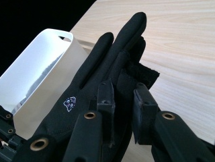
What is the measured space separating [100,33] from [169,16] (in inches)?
7.91

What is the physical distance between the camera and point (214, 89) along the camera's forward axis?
0.722ft

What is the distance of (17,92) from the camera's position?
443 mm

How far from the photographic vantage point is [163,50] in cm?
30.3

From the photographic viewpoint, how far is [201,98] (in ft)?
0.727

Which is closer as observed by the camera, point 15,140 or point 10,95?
point 15,140

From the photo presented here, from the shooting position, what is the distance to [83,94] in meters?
0.122

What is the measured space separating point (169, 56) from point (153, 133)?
10.00 inches

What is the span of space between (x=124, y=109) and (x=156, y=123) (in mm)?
26

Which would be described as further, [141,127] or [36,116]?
[36,116]

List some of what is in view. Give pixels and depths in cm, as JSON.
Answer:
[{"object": "tub", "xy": [31, 73], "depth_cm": 45.5}, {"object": "glove", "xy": [105, 73], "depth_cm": 11.4}]

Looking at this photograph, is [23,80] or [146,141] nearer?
[146,141]

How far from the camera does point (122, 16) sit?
44.7 centimetres

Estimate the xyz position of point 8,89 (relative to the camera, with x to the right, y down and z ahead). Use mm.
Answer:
(-292, 25, 428)

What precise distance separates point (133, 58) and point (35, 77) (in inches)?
16.85

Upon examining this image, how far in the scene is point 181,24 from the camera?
31.5cm

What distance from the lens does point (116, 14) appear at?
0.471m

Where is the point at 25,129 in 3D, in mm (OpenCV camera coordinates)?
(-172, 100, 301)
